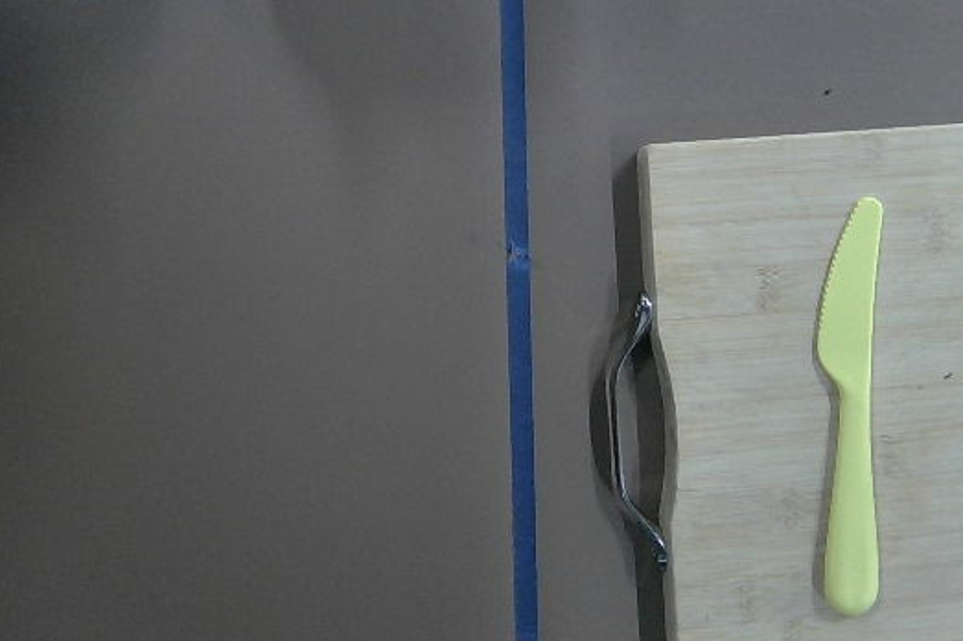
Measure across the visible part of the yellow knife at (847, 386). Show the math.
True size ≈ 17.0 cm
Edges: (844, 614), (850, 212)
Apparent size = √((850 - 844)² + (614 - 212)²) = 402 px
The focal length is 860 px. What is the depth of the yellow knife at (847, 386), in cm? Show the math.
Distance = focal length × true size / apparent size = 860 × 17.0 / 402 = 36.4 cm
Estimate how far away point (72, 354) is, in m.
0.353
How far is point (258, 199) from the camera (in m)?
0.357
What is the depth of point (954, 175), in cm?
36.5
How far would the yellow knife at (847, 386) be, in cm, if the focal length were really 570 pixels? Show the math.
Distance = focal length × true size / apparent size = 570 × 17.0 / 402 = 24.1 cm
